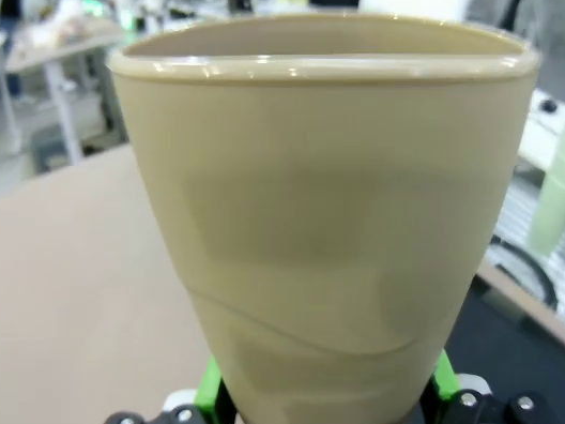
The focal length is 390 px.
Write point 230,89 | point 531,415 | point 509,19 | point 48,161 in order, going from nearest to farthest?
point 230,89 → point 531,415 → point 509,19 → point 48,161

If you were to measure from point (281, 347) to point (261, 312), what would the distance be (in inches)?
0.41

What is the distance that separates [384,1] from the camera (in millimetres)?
574

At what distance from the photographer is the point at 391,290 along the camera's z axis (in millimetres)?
62

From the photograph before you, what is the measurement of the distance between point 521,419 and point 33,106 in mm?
3991

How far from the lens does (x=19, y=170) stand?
88.71 inches

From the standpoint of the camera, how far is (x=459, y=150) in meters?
0.05

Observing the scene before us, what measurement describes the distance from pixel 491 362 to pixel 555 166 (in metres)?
0.41

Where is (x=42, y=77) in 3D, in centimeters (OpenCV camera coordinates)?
(-272.6, -153.9, 369.3)

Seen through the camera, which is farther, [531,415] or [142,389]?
[142,389]

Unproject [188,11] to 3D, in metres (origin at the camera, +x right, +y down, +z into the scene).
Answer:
(-0.542, -1.158, 2.020)

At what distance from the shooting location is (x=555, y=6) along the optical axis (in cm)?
194.7

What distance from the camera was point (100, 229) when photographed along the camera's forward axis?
453mm

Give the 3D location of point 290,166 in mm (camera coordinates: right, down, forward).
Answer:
(1, -6, 48)

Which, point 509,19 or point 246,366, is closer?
point 246,366

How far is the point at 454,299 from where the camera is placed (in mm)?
73

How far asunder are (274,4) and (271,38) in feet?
6.75

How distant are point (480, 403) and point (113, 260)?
1.327 ft

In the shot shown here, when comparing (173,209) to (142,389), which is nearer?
(173,209)

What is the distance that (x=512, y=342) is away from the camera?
322 millimetres

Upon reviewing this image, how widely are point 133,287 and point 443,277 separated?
14.62 inches

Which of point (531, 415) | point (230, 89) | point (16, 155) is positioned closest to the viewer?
point (230, 89)

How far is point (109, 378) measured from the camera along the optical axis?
0.972 feet
